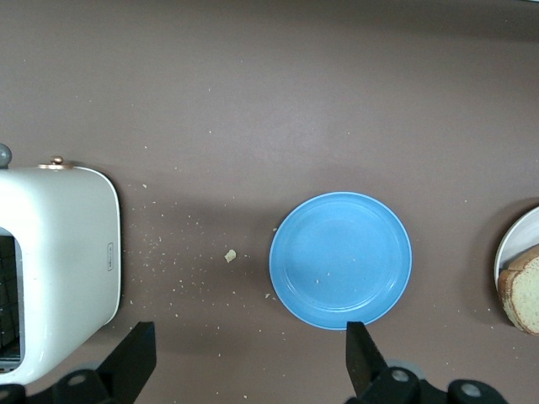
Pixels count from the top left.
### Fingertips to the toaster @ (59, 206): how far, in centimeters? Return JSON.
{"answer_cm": 27.6}

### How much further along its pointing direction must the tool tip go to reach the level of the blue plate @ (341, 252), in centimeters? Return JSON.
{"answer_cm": 30.2}

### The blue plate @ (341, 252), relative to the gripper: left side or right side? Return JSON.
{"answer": "right"}

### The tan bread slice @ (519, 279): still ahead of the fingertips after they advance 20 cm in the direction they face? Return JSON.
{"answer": true}

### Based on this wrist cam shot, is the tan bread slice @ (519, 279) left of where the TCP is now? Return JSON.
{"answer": false}

